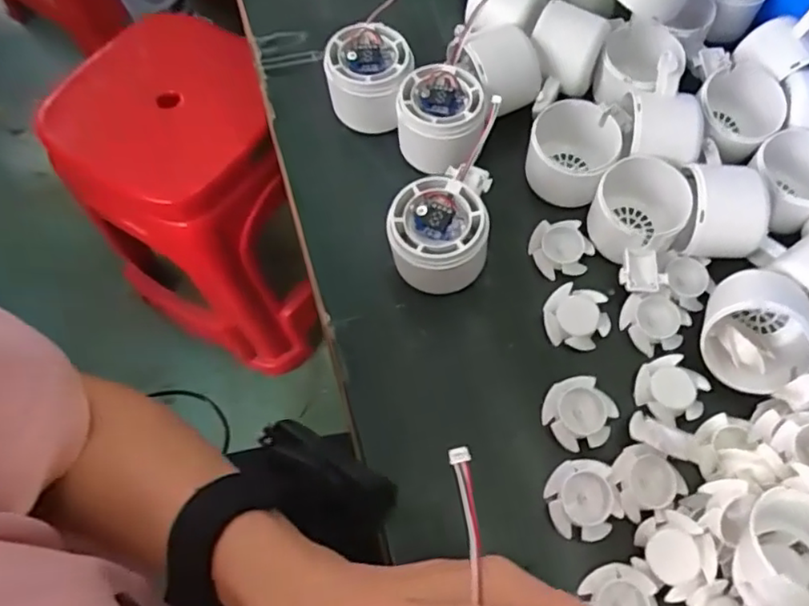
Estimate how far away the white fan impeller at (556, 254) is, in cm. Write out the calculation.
Edge pixels: (527, 250), (594, 250)
Physical size ≈ 4.5 cm
Apparent size = 594 - 527 = 67 px
Focal length ≈ 610 px
Distance = focal length × physical size / apparent size = 610 × 4.5 / 67 = 41.0 cm
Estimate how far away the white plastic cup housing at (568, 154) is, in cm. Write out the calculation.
Edge pixels: (573, 98), (573, 208)
Physical size ≈ 7.5 cm
Apparent size = 208 - 98 = 110 px
Distance = focal length × physical size / apparent size = 610 × 7.5 / 110 = 41.6 cm
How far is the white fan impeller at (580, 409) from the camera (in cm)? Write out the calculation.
Edge pixels: (541, 413), (619, 413)
Physical size ≈ 4.5 cm
Apparent size = 619 - 541 = 78 px
Distance = focal length × physical size / apparent size = 610 × 4.5 / 78 = 35.2 cm
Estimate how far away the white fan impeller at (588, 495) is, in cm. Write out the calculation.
Edge pixels: (586, 458), (586, 542)
Physical size ≈ 4.5 cm
Apparent size = 542 - 458 = 84 px
Distance = focal length × physical size / apparent size = 610 × 4.5 / 84 = 32.7 cm
